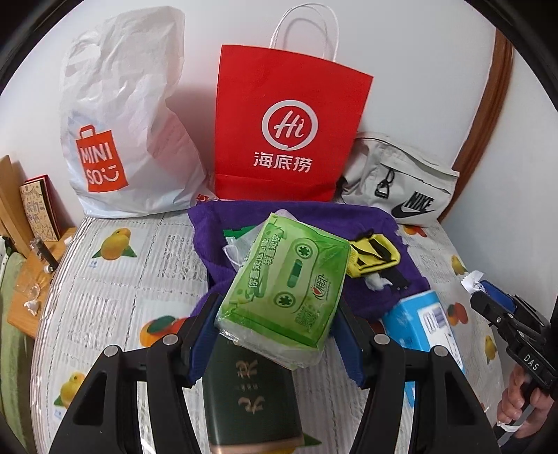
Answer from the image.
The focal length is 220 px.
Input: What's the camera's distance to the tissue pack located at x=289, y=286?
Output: Depth: 10.2 centimeters.
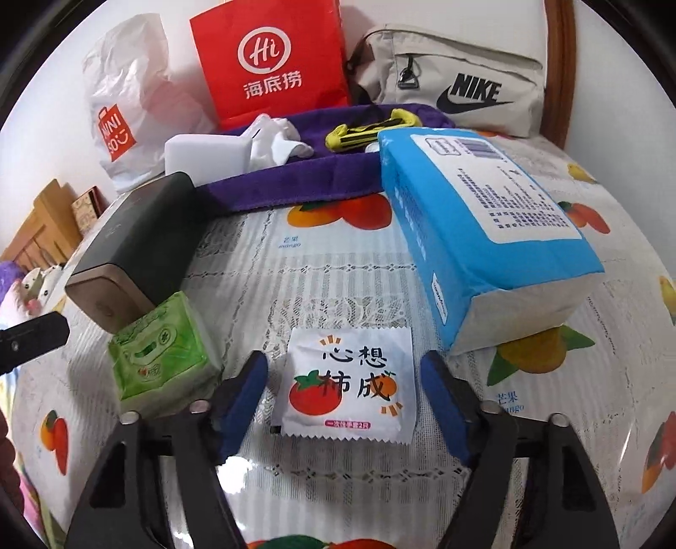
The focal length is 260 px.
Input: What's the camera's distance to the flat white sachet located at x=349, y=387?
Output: Depth: 11.5 centimeters.
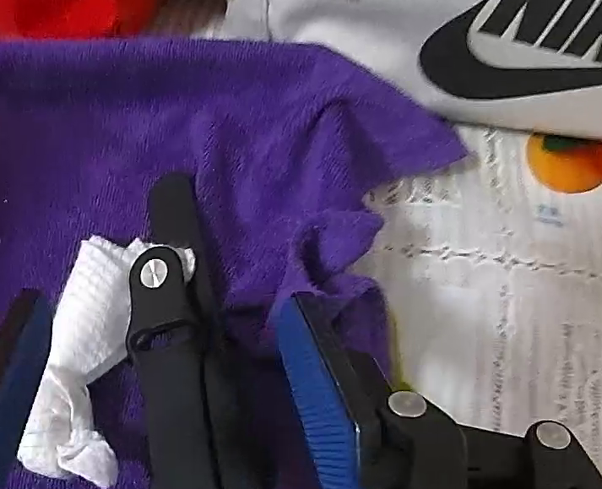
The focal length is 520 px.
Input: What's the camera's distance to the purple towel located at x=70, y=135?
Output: Depth: 20.9 centimeters.
